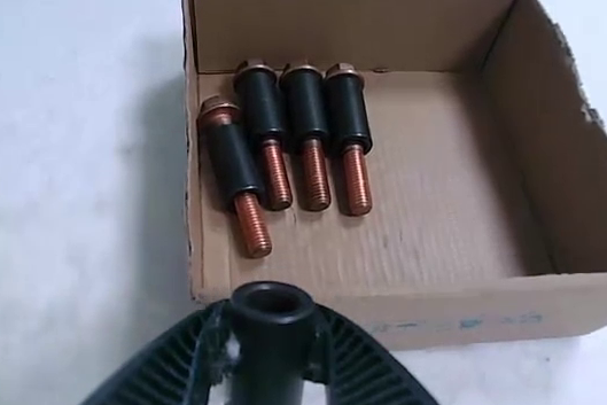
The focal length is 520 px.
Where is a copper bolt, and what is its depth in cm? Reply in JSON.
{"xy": [353, 158], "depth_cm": 22.2}
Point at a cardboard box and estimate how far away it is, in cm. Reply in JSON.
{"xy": [504, 230], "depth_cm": 22.2}
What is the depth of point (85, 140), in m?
0.229
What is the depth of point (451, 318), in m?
0.170
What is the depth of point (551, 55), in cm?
21.8
